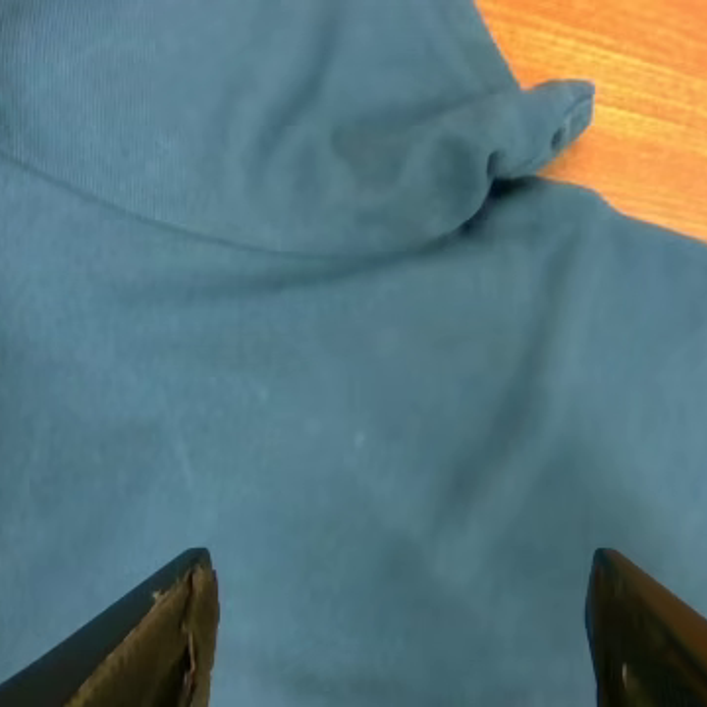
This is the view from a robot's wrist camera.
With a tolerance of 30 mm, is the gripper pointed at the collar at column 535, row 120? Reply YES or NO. NO.
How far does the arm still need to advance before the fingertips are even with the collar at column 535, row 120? ~205 mm.
